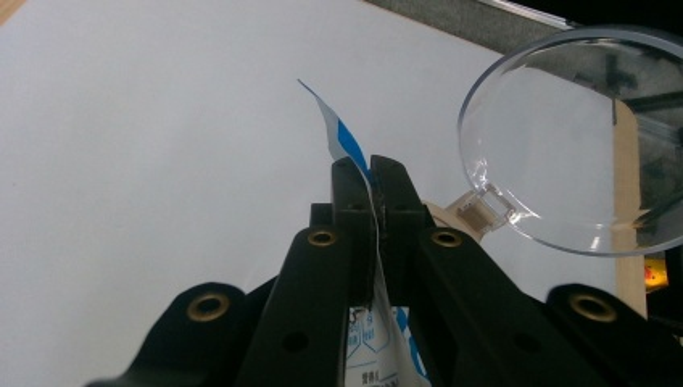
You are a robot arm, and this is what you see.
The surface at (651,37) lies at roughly 3.6 inches from the camera.
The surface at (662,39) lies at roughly 3.5 inches from the camera.
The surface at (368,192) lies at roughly 3.8 inches from the camera.
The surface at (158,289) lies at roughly 8.5 inches from the camera.
